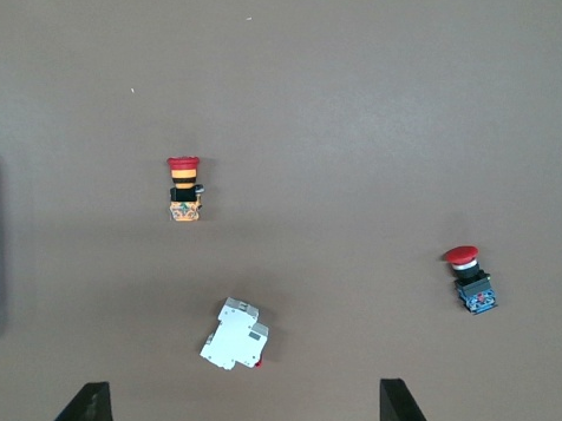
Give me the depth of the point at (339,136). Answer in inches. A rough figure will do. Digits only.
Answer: 22
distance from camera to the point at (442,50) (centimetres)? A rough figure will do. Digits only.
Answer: 55
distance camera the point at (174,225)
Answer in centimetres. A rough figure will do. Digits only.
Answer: 58
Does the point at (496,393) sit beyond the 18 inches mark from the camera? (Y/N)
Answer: Y
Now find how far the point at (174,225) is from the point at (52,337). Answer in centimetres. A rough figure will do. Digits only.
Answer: 23
